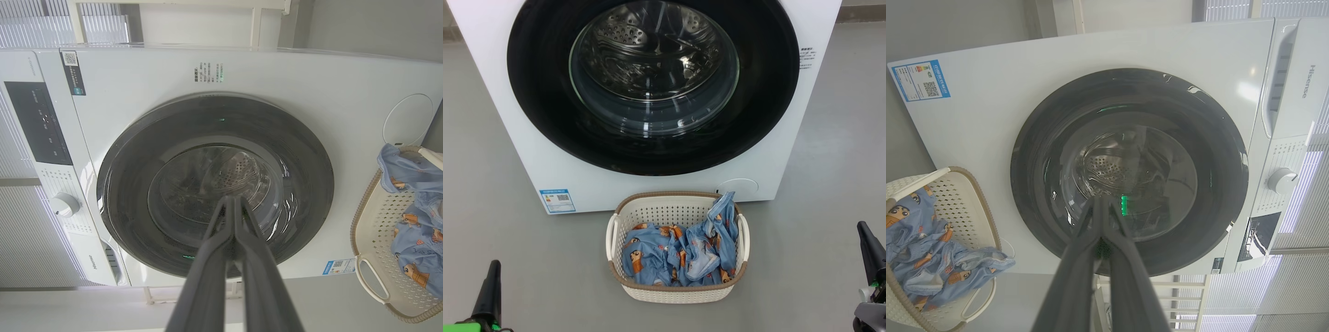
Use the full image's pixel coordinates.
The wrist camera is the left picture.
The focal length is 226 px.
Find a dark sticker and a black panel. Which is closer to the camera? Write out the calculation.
Dark sticker: pixel (74, 71), depth ≈ 33.9 cm
Black panel: pixel (38, 121), depth ≈ 37.8 cm
Depths: 33.9 < 37.8
Closer: dark sticker
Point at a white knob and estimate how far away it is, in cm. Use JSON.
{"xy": [63, 203], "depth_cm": 45.6}
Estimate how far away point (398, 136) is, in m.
0.45
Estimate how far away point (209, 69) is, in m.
0.36
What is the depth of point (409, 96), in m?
0.41
